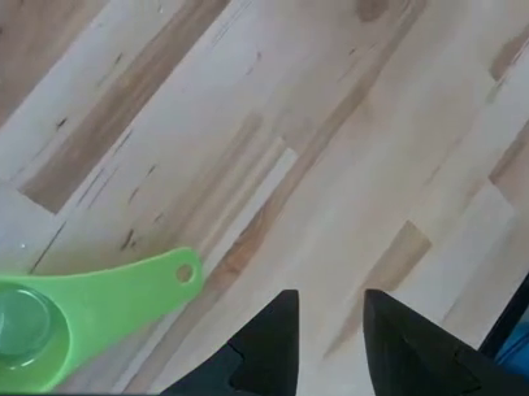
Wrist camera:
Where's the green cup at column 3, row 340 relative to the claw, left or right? left
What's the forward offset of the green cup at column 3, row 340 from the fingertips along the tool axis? 3.5 in
